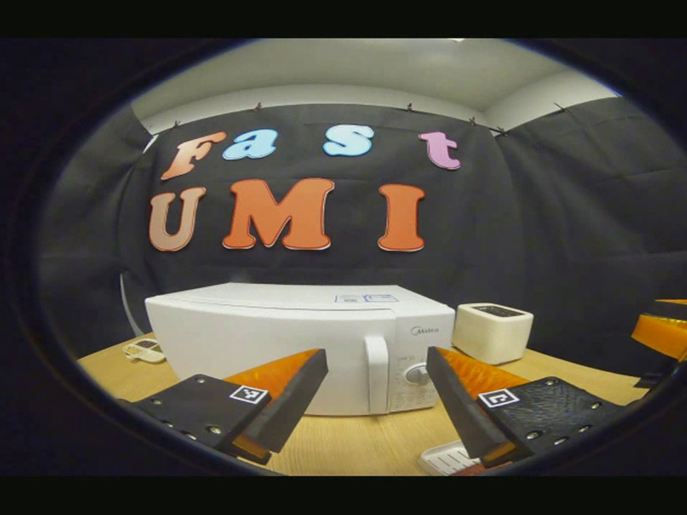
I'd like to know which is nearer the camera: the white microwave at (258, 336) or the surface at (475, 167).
the white microwave at (258, 336)
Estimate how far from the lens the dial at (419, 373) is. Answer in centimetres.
around 25.0 centimetres
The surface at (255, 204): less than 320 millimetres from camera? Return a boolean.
false
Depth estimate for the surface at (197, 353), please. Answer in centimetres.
around 25.3 centimetres
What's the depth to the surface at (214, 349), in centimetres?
around 25.3 centimetres
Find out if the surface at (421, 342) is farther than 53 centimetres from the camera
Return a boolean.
false
